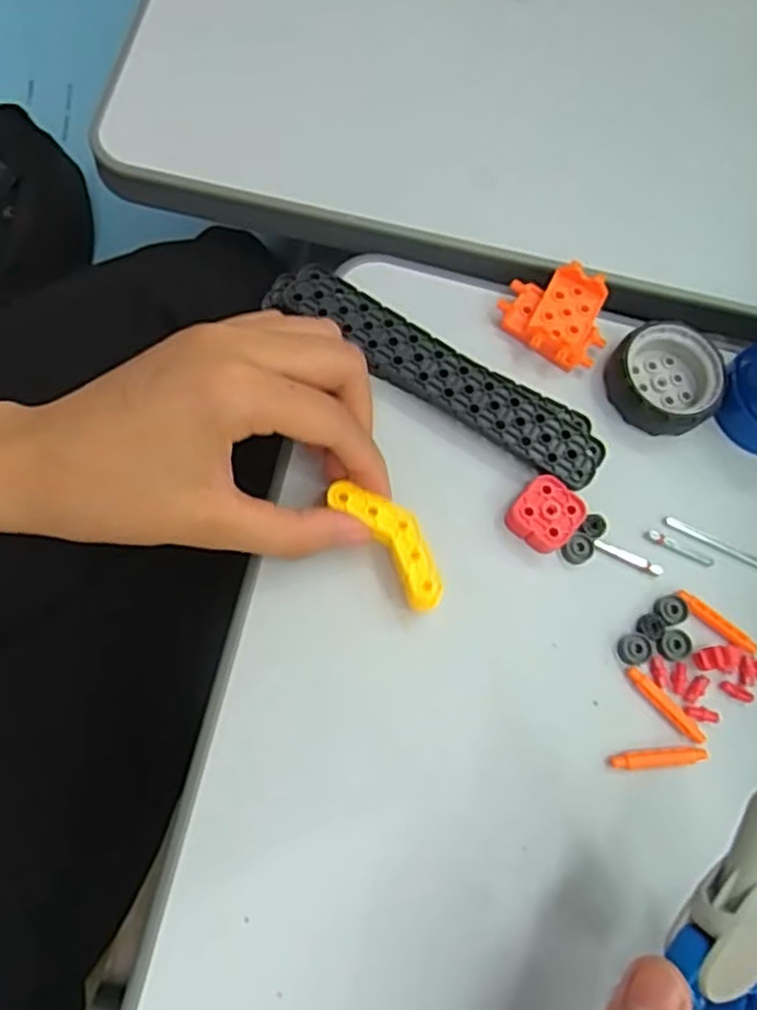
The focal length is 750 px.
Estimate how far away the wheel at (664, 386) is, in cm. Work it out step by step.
Edges: (603, 379), (725, 379)
Actual size ≈ 5.4 cm
Apparent size = 725 - 603 = 122 px
Depth = focal length * actual size / apparent size = 750 * 5.4 / 122 = 33.2 cm
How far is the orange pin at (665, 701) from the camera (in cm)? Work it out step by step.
Edges: (627, 668), (703, 744)
Actual size ≈ 4.2 cm
Apparent size = sqrt((703 - 627)^2 + (744 - 668)^2) = 107 px
Depth = focal length * actual size / apparent size = 750 * 4.2 / 107 = 29.4 cm
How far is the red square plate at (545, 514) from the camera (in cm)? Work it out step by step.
Edges: (566, 486), (521, 541)
Actual size ≈ 2.9 cm
Apparent size = sqrt((566 - 521)^2 + (541 - 486)^2) = 71 px
Depth = focal length * actual size / apparent size = 750 * 2.9 / 71 = 30.6 cm
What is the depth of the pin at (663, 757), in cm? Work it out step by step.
Edges: (606, 763), (708, 754)
Actual size ≈ 3.8 cm
Apparent size = sqrt((708 - 606)^2 + (763 - 754)^2) = 102 px
Depth = focal length * actual size / apparent size = 750 * 3.8 / 102 = 27.9 cm
